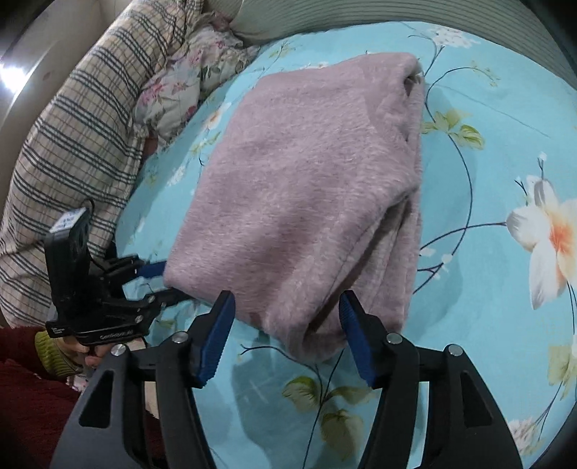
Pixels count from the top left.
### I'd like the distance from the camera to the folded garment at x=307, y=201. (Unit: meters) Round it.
0.13 metres

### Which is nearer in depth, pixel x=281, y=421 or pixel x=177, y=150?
pixel x=281, y=421

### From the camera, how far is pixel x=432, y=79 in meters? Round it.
0.15 metres

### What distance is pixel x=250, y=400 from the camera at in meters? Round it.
0.14 metres

